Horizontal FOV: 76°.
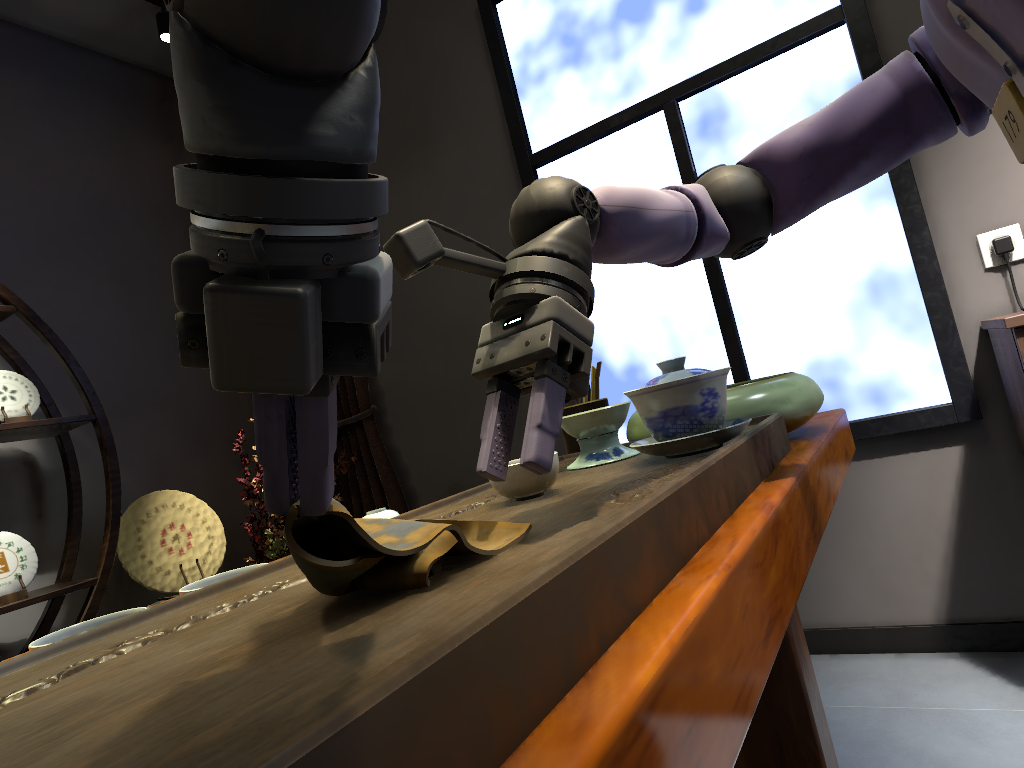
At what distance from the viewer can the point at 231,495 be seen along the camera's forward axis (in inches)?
110.07

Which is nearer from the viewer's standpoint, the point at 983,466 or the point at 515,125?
the point at 983,466

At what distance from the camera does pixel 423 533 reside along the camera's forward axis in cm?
32.4

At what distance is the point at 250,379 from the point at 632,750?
177 mm

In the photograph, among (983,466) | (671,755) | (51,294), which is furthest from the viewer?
(51,294)

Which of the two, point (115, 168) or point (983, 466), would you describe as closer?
point (983, 466)

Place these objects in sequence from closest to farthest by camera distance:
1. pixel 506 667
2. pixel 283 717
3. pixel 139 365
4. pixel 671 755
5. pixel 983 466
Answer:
pixel 283 717 → pixel 506 667 → pixel 671 755 → pixel 983 466 → pixel 139 365

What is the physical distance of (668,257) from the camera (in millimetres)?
547

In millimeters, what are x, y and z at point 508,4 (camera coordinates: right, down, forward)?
(-12, -1262, 2169)

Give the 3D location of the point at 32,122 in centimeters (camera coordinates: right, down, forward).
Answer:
(-181.2, -98.8, 246.6)

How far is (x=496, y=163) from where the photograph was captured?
2243 millimetres

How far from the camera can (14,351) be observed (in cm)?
211.1

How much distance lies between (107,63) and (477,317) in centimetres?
200.8

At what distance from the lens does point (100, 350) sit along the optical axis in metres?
2.48

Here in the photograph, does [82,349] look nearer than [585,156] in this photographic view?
No

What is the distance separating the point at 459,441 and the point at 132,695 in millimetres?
2161

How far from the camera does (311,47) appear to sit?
0.644 feet

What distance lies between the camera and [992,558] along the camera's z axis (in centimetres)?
160.4

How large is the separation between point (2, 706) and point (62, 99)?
3.06 m

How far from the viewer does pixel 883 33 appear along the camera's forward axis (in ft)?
5.39

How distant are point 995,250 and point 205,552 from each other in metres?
2.53

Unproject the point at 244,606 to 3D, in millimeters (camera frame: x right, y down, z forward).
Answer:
(-155, 129, 378)

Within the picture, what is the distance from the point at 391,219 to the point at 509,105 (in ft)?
2.09
